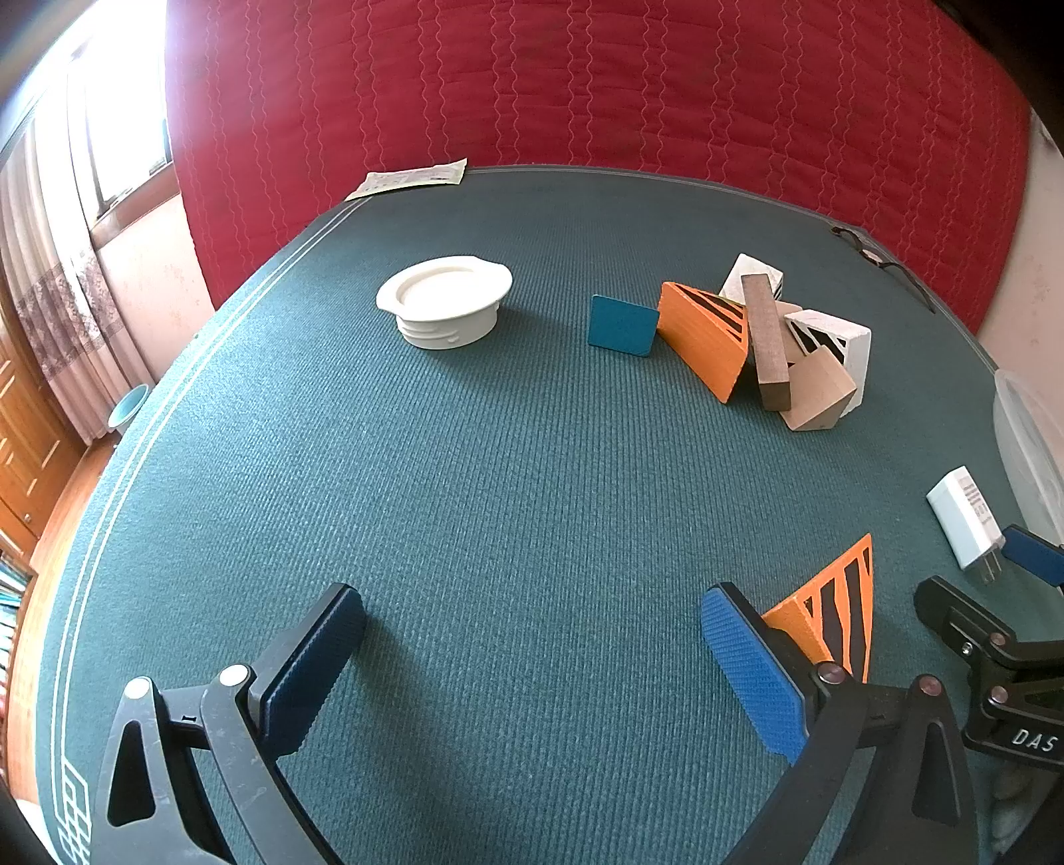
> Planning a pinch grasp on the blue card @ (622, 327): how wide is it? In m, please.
0.030
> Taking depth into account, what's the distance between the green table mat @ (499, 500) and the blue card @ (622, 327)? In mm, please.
93
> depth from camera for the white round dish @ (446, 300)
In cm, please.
17.2
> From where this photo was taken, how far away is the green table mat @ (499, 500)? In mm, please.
132
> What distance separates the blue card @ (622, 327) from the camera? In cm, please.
16.7
